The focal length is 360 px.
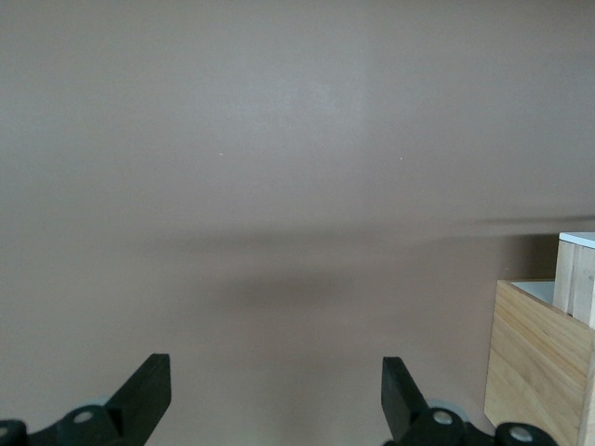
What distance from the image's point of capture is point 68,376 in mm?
614

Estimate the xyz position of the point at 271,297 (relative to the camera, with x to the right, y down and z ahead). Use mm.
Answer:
(-47, 117, 597)

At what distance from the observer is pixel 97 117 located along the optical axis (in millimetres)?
529

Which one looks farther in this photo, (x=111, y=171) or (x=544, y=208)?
(x=544, y=208)

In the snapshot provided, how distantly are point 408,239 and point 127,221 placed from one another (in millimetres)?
448

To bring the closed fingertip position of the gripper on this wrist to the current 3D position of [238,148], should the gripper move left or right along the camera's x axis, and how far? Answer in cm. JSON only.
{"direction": "left", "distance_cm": 8.4}

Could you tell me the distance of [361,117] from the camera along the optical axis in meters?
0.54

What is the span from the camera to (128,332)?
1.971 feet

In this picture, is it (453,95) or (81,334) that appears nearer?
(453,95)

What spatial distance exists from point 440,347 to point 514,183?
304 mm

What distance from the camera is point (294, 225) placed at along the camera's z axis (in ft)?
1.88

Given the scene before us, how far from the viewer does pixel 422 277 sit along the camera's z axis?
1.970ft

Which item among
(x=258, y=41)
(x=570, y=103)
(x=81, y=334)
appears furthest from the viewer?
(x=81, y=334)

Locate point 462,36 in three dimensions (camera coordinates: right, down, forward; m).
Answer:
(0.239, -0.280, 0.526)

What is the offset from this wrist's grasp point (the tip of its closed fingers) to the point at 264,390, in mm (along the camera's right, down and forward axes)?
(-53, 227, 469)

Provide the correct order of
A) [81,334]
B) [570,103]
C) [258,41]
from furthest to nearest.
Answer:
1. [81,334]
2. [570,103]
3. [258,41]

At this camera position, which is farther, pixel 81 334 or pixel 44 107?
pixel 81 334

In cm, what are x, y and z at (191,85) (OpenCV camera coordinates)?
(-15.9, -20.8, 52.5)

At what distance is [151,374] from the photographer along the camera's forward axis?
13.3 cm

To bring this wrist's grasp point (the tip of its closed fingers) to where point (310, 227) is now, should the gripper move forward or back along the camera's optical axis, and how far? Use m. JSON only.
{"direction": "forward", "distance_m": 0.411}

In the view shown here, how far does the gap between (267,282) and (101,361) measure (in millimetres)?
318

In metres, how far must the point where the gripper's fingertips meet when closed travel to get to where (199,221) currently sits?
0.43

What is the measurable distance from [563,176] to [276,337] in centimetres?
54.0

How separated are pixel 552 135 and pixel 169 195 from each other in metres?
0.61

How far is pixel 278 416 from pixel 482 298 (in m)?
0.42

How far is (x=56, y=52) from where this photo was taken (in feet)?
1.67

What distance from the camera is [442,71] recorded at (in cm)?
53.4
